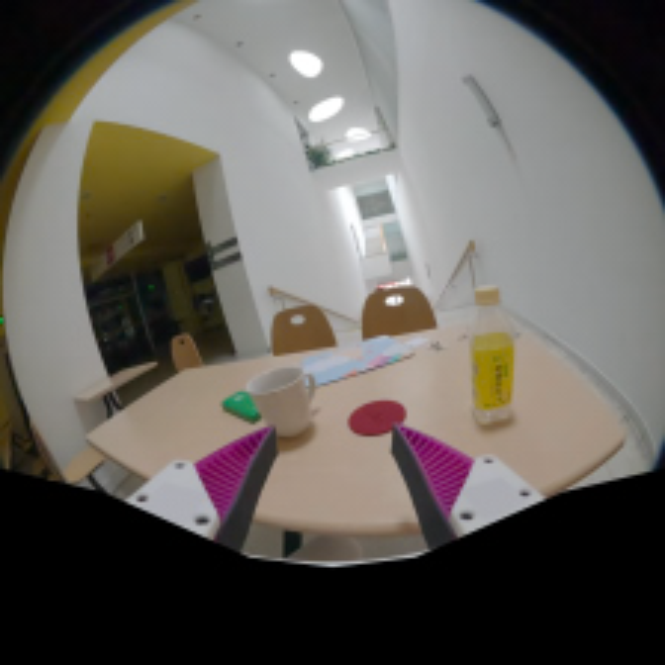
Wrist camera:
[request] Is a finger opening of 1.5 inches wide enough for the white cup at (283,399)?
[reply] No.
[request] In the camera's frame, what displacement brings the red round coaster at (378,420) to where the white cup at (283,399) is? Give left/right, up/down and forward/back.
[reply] Left: 5.4 inches, up: 1.5 inches, back: 0.6 inches.
